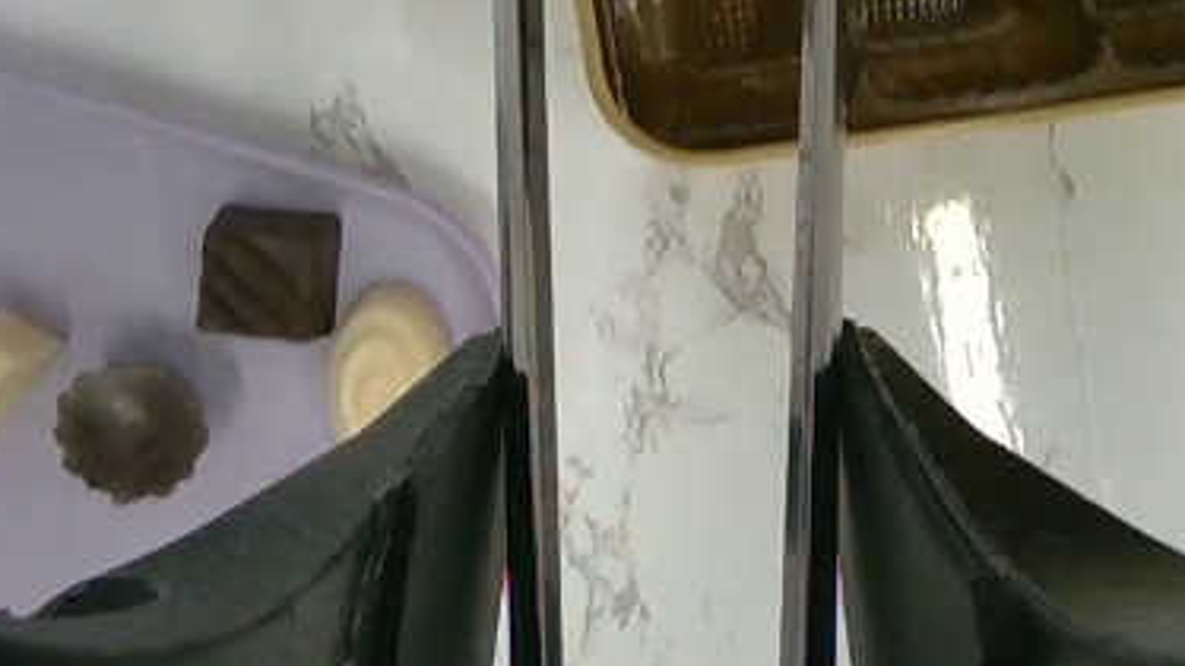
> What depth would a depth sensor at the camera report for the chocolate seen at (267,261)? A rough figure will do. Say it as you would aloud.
Twenty-six centimetres
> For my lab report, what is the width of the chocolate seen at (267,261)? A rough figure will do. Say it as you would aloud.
Three centimetres
